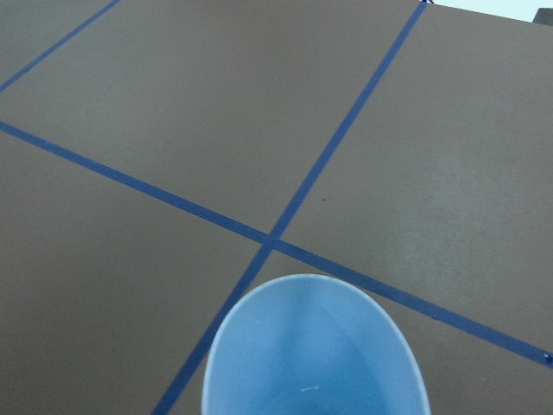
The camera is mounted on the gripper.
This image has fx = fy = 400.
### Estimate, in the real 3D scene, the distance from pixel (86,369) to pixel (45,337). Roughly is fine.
About 44 mm.

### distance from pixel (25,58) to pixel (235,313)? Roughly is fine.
About 507 mm.

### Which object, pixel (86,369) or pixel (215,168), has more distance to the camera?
Pixel (215,168).

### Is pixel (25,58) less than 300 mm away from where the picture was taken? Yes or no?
No.

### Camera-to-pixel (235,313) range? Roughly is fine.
About 171 mm.

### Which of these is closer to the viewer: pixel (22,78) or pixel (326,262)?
Pixel (326,262).

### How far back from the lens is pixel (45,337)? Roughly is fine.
About 293 mm.

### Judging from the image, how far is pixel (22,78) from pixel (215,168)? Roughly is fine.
About 296 mm.

